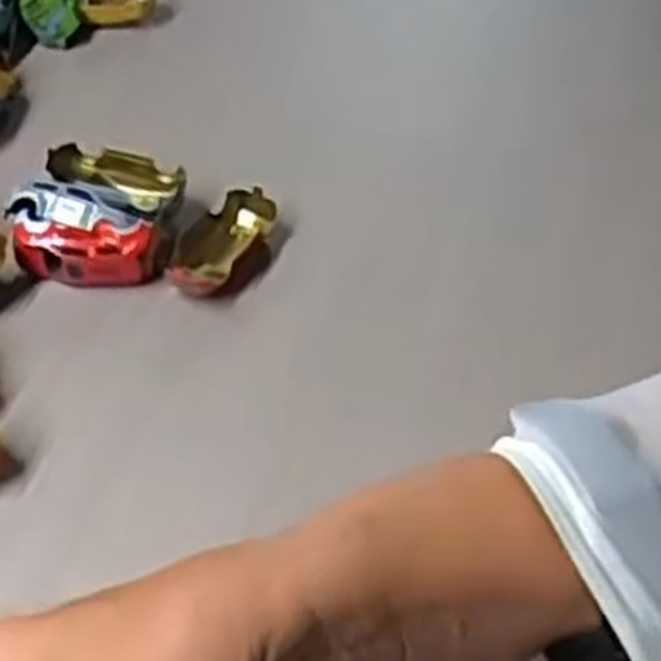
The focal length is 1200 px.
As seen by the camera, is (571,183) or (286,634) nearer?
(286,634)

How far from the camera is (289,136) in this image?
0.685 m

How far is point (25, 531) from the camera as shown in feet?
1.516

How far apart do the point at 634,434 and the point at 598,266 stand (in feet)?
1.301

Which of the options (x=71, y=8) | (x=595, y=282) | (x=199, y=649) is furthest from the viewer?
(x=595, y=282)

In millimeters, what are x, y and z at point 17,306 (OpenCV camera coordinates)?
(-137, -11, 527)

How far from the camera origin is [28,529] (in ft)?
1.518

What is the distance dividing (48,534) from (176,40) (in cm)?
32.5

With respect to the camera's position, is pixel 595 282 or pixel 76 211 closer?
pixel 76 211

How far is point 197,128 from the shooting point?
688mm

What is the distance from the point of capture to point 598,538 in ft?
1.121

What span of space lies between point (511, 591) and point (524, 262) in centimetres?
42.5

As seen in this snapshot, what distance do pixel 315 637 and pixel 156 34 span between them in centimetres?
45.1

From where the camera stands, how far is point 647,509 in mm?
346

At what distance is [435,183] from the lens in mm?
699

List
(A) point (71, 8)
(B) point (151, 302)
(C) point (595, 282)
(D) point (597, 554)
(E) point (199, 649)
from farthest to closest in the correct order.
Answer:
(C) point (595, 282)
(A) point (71, 8)
(B) point (151, 302)
(D) point (597, 554)
(E) point (199, 649)

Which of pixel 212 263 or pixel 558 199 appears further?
pixel 558 199

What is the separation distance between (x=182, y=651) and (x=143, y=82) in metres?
0.443

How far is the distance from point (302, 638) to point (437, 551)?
4.7cm

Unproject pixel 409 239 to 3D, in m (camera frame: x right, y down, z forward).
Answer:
(0.048, -0.055, 0.723)

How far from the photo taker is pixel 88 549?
1.535ft

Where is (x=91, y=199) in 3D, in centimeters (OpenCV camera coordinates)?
(-10.6, -5.9, 53.1)

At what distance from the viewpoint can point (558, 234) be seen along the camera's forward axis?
2.393 feet
